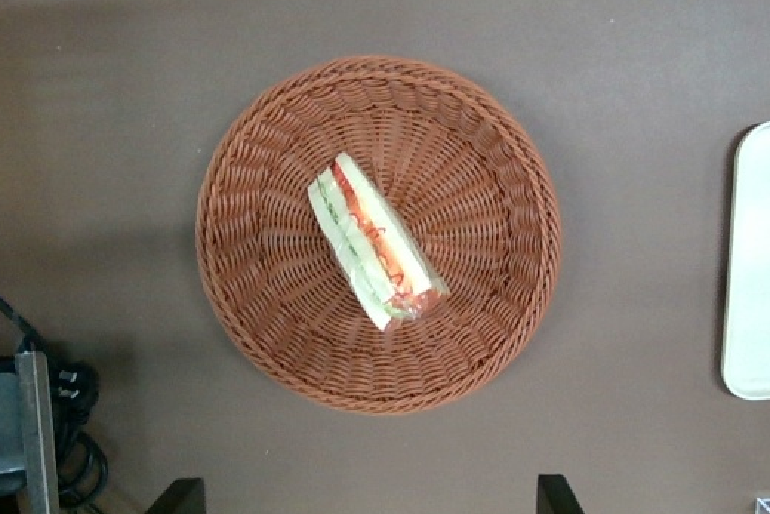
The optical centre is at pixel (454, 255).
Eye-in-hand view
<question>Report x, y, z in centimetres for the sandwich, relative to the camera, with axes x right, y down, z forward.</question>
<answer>(-5.7, -0.9, 41.9)</answer>
